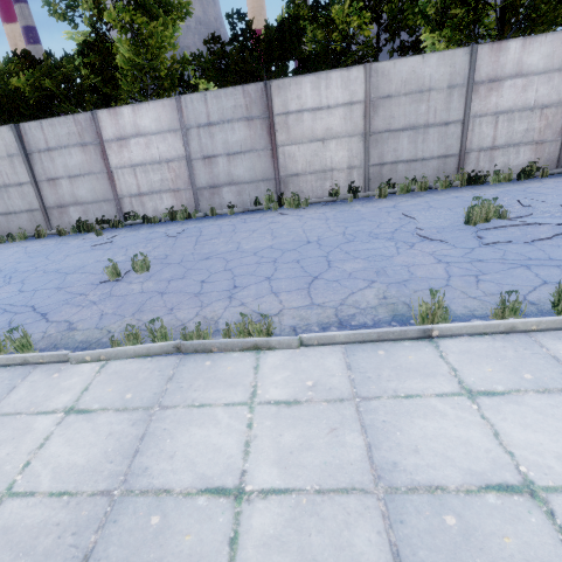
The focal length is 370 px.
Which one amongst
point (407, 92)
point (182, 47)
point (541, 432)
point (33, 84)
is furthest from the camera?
point (182, 47)

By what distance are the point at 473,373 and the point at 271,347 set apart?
2122mm

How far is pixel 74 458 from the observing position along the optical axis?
309 cm

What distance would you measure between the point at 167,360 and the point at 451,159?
11659 mm

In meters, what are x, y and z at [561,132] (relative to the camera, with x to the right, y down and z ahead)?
(8.35, -4.38, 12.48)

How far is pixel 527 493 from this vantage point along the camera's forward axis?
255 centimetres

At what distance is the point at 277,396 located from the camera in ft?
12.1

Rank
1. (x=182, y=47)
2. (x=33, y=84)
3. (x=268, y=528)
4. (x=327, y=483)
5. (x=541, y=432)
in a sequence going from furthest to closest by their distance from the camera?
(x=182, y=47), (x=33, y=84), (x=541, y=432), (x=327, y=483), (x=268, y=528)

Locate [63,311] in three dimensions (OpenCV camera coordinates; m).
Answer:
(-3.89, 0.55, 6.32)

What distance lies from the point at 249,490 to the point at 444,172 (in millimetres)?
11925

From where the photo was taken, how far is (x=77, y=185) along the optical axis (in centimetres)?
1314

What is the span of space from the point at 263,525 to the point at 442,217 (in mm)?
8295

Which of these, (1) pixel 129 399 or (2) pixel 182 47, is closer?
(1) pixel 129 399

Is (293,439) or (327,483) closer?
(327,483)

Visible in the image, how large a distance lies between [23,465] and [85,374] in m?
1.40

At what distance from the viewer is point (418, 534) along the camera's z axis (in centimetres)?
232

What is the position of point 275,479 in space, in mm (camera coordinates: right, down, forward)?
(-51, 1530, 2763)

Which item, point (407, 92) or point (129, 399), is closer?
point (129, 399)

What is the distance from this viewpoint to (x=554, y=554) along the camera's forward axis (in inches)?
86.1

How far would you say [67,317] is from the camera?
19.9ft

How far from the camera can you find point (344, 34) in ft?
60.5

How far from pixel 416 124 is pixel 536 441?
444 inches

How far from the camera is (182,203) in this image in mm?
13300
